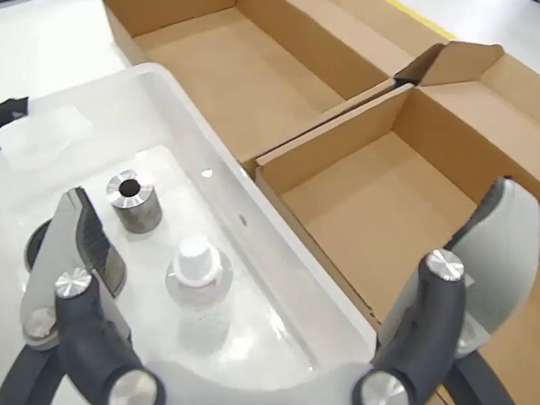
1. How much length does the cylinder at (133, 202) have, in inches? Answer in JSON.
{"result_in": 2.4}
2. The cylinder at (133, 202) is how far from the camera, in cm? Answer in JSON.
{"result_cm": 27.6}
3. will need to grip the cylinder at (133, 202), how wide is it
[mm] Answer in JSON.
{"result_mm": 35}
